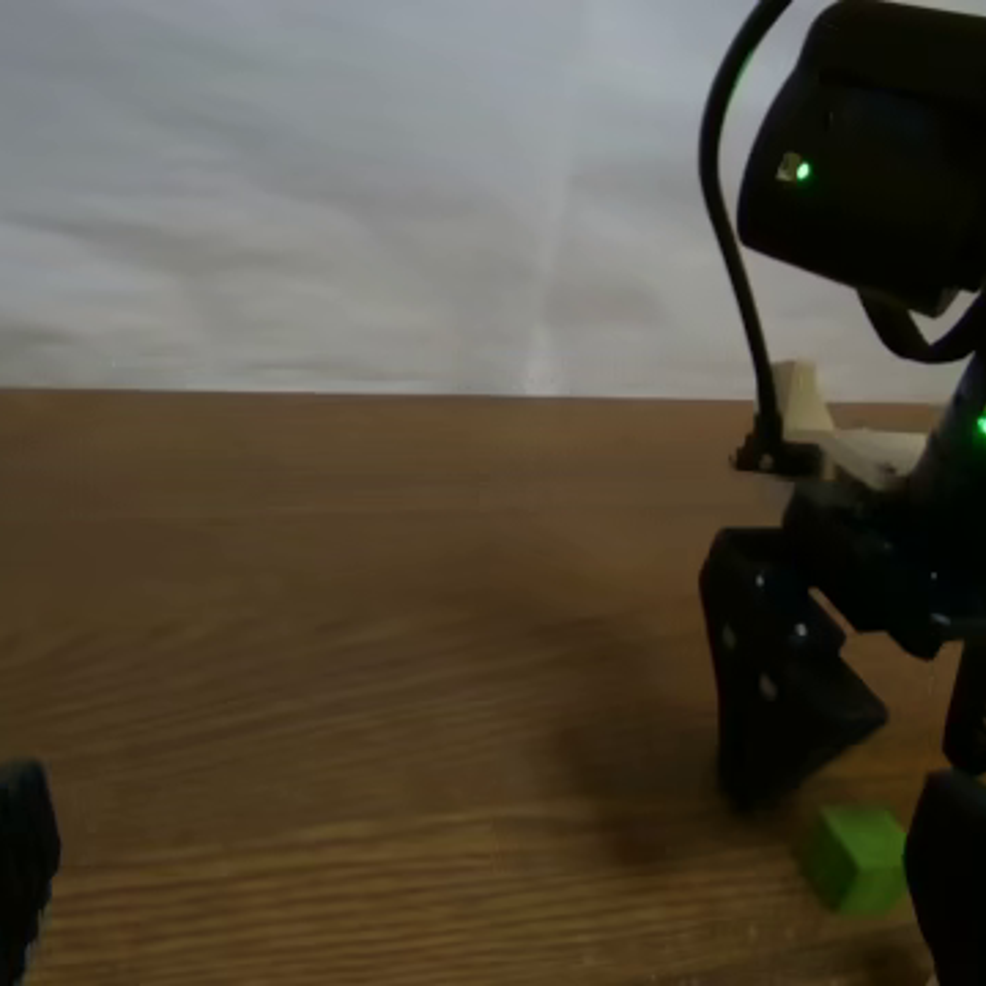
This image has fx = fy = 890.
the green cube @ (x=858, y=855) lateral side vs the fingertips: right
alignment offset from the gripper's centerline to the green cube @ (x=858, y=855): 126 mm right, 177 mm down
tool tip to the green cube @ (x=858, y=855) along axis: 158 mm
